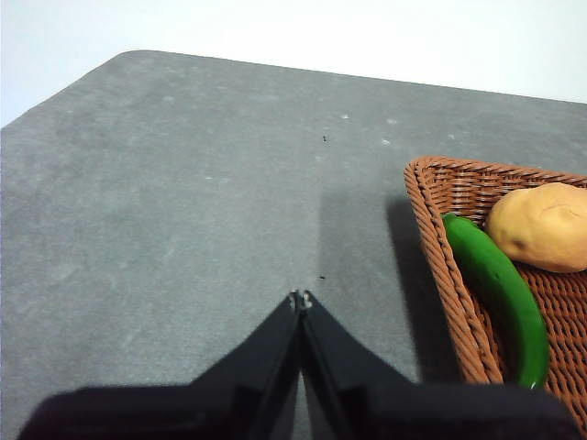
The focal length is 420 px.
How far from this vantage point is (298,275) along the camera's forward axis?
0.309 m

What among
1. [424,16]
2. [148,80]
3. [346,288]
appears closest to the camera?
[346,288]

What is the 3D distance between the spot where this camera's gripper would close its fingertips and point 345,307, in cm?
17.1

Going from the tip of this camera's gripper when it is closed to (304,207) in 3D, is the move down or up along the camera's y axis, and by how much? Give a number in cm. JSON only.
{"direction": "up", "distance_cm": 4.2}

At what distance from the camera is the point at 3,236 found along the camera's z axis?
30.6 centimetres

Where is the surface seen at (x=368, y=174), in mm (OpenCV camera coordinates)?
(73, -50, 448)

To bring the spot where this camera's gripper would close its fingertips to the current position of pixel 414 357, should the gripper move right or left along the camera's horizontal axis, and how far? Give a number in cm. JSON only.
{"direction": "right", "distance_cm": 7.0}

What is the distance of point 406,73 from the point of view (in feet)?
2.367

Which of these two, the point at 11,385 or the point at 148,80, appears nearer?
the point at 11,385

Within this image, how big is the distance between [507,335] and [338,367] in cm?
21.5

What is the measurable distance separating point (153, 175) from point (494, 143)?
430 mm

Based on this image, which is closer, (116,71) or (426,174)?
(426,174)

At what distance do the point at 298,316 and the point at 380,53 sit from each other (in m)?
0.679

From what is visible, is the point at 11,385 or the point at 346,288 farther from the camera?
the point at 346,288

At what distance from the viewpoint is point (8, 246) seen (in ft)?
0.982

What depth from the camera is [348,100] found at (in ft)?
2.071

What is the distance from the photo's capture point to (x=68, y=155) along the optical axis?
1.337ft

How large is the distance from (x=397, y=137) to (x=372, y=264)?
25.9 cm

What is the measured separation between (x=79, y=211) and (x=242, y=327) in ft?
0.586

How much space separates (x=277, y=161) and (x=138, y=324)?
0.794ft

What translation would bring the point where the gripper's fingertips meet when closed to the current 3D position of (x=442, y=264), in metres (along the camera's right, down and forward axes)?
(0.080, -0.004, 0.116)

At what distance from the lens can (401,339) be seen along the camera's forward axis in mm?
271

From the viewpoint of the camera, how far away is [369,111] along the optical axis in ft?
1.979

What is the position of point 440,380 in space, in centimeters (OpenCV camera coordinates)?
(8.3, 9.5, 24.9)

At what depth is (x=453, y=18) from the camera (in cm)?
66.4

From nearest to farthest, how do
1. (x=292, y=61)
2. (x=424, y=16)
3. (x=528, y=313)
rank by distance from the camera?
1. (x=528, y=313)
2. (x=424, y=16)
3. (x=292, y=61)

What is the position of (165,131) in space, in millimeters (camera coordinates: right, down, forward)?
(-154, -102, 476)
